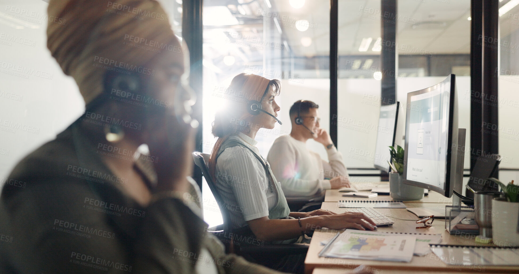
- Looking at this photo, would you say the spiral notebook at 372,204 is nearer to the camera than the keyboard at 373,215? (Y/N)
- N
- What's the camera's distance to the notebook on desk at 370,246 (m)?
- 0.99 metres
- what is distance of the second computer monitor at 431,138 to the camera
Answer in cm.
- 129 centimetres
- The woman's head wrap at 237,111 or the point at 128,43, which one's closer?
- the point at 128,43
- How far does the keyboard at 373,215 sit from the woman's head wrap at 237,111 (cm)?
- 63 centimetres
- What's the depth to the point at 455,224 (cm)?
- 112 centimetres
